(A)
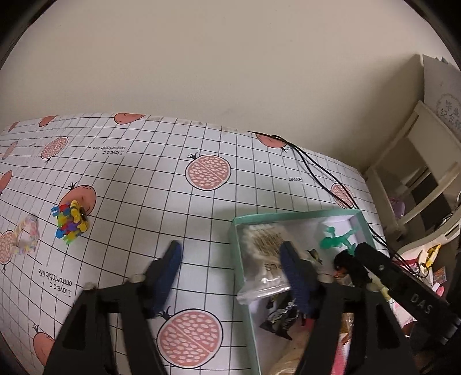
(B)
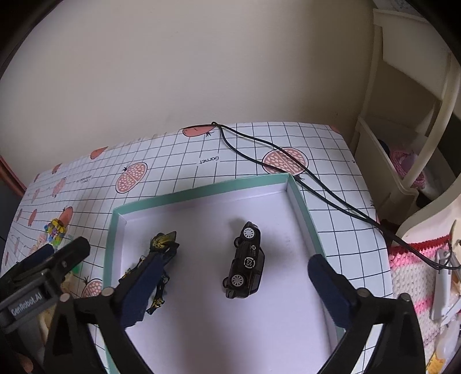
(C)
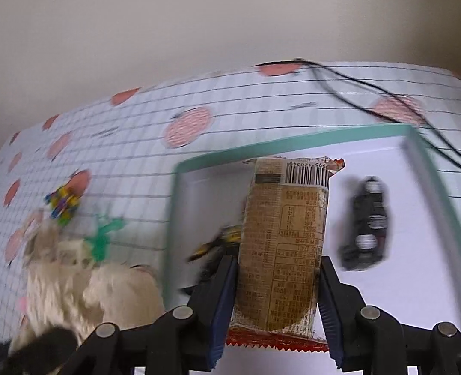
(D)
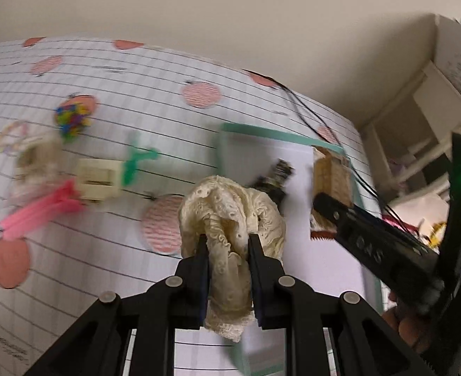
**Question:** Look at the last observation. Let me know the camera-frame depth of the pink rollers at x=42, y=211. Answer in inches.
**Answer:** 5.9

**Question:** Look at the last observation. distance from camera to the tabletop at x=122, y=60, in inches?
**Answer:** 12.1

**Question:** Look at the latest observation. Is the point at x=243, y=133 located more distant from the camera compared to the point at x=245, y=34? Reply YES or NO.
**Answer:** NO

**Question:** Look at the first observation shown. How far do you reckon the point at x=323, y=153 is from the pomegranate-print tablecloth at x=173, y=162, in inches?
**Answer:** 14.9

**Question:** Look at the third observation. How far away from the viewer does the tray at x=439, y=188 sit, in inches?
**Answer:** 6.4

